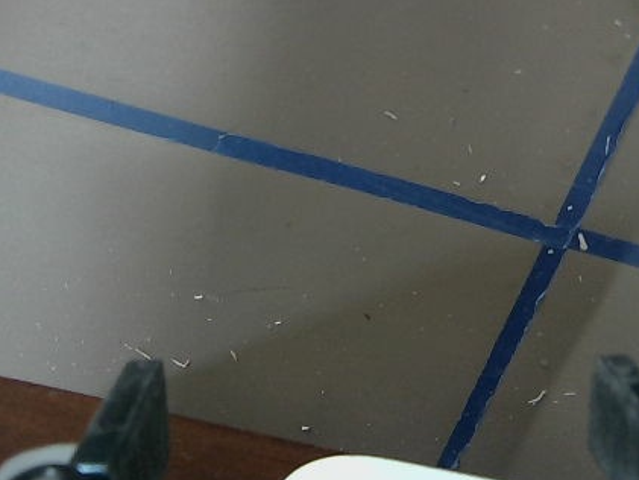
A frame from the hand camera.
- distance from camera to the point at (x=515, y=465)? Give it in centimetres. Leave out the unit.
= 34.5
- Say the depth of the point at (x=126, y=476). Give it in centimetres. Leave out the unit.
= 12.0
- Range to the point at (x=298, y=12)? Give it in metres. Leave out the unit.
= 0.250
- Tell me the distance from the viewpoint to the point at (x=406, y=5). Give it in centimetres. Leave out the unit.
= 24.6
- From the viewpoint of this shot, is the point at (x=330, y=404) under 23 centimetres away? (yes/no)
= No
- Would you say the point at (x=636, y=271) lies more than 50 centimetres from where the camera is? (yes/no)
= No
